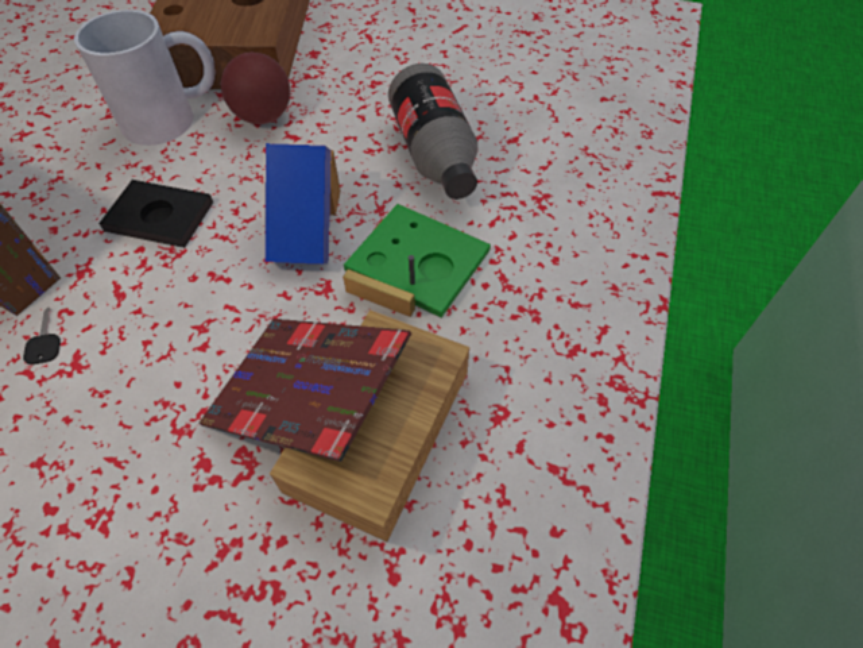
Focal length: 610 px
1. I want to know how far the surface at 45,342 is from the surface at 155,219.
About 14.2 centimetres.
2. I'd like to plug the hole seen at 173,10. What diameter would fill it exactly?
About 2.2 centimetres.
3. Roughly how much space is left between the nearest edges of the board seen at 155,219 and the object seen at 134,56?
About 6.0 centimetres.
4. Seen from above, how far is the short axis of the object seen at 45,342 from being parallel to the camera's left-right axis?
About 11°.
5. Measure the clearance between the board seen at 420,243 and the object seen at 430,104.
About 2.3 centimetres.
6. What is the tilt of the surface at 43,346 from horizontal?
About 0°.
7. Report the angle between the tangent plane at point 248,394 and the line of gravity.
About 65°.
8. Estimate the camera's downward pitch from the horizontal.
About 56°.
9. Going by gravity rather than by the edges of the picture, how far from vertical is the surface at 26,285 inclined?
About 0°.
